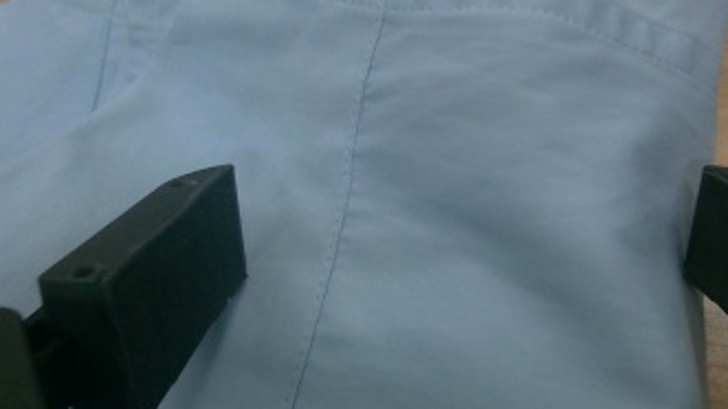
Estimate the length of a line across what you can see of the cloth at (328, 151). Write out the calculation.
Real span ≈ 15.4 cm
Edges: (27, 151), (711, 151)
Span in pixels = 711 - 27 = 684 px
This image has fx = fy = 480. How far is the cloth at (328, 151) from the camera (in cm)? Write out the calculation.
Depth = focal length * real span / span in pixels = 480 * 15.4 / 684 = 10.8 cm
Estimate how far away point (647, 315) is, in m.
0.08
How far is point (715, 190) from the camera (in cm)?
8.0
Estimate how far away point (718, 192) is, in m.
0.08
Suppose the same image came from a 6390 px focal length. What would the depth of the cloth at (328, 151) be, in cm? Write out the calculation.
Depth = focal length * real span / span in pixels = 6390 * 15.4 / 684 = 143.9 cm
